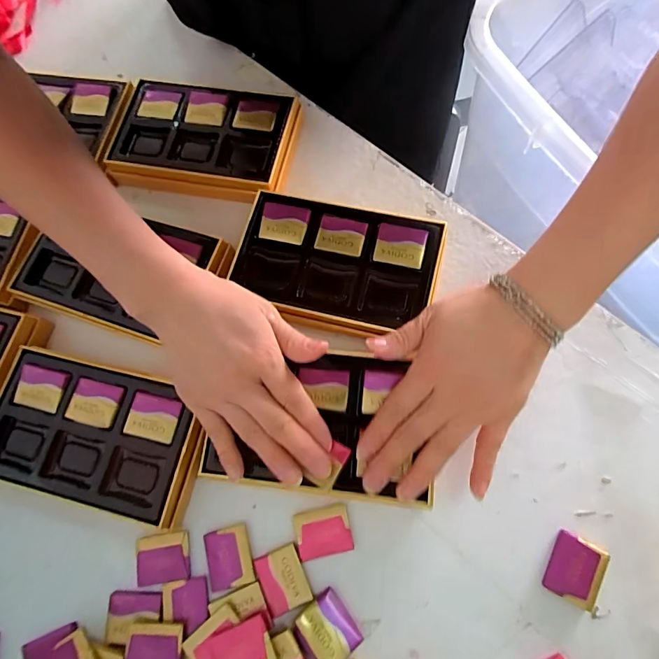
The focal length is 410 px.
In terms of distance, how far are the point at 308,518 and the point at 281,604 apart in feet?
0.196

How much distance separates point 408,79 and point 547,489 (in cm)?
43.6

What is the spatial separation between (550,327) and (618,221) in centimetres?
7.1

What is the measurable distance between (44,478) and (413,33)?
20.60 inches

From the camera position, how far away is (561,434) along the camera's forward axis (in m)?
0.308

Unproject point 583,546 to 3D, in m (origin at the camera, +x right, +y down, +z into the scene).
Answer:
(0.173, 0.148, 0.280)

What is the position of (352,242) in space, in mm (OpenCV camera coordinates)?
(18, -71, 333)

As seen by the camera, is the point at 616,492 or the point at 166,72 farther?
the point at 166,72

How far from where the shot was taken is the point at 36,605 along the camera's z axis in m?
0.313

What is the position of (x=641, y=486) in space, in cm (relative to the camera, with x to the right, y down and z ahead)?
(22.3, 11.2, 29.3)

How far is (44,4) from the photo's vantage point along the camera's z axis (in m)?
0.504

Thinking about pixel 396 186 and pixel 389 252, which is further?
pixel 396 186

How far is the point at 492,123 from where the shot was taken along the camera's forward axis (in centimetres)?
53.8

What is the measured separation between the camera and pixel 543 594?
10.94 inches

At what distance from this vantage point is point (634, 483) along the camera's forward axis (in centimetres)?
29.4

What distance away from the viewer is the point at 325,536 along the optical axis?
0.296 metres

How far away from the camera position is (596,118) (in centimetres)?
63.1

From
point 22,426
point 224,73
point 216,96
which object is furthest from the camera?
point 224,73

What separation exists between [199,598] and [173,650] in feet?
0.107

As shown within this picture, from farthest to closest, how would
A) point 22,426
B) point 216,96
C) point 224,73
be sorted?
point 224,73 → point 216,96 → point 22,426

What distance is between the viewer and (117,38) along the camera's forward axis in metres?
0.479

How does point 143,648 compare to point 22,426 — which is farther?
point 22,426

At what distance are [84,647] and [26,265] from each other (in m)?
0.300
